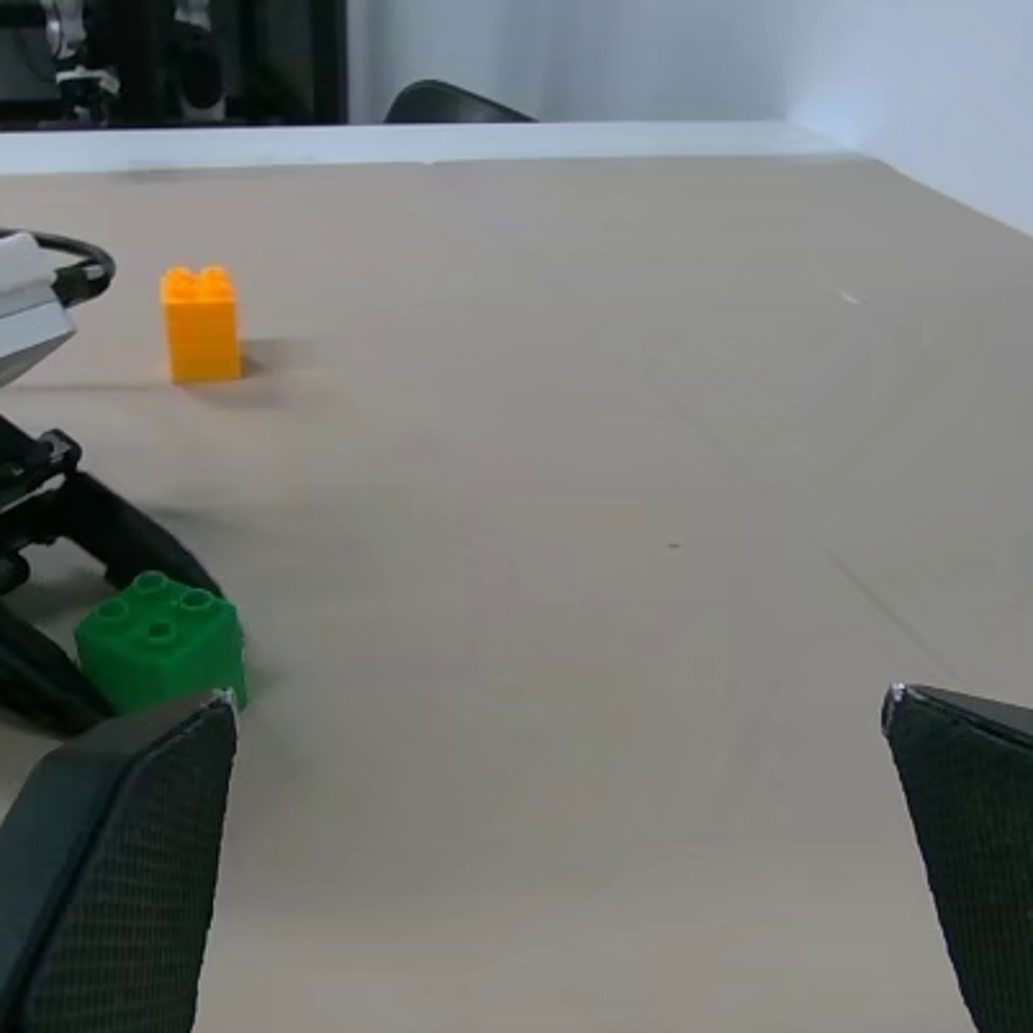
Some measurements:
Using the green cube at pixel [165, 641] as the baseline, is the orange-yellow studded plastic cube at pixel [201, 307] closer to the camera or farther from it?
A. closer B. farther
B
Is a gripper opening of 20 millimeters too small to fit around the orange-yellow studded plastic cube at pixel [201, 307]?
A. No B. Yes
B
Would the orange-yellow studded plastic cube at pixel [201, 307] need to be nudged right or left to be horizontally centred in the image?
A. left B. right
B
